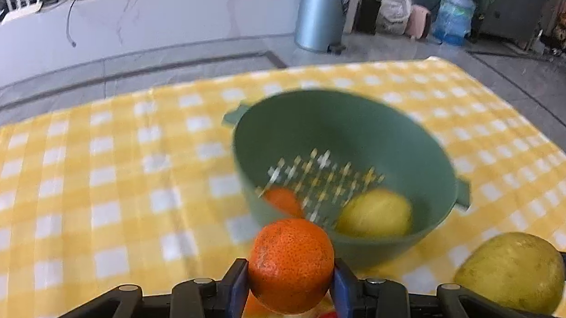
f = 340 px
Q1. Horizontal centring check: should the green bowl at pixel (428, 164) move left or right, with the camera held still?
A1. left

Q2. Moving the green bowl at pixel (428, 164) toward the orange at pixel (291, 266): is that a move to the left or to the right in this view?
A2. left

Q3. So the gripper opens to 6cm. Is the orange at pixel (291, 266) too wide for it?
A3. No.

